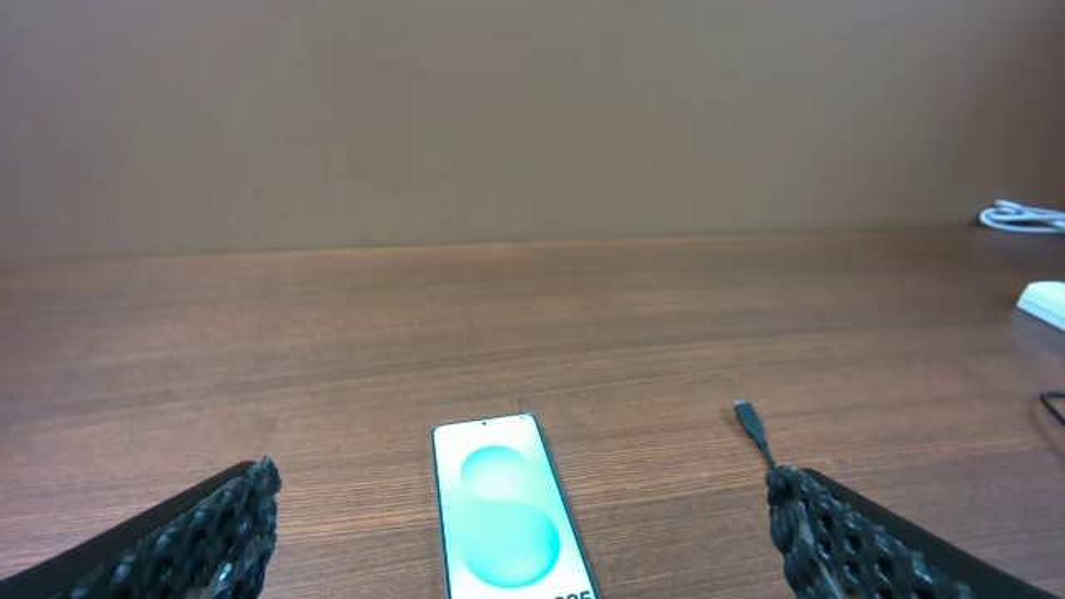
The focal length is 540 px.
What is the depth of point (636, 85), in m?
0.573
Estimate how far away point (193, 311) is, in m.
0.470
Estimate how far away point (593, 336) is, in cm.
46.2
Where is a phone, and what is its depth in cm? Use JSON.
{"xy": [508, 531], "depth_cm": 28.2}
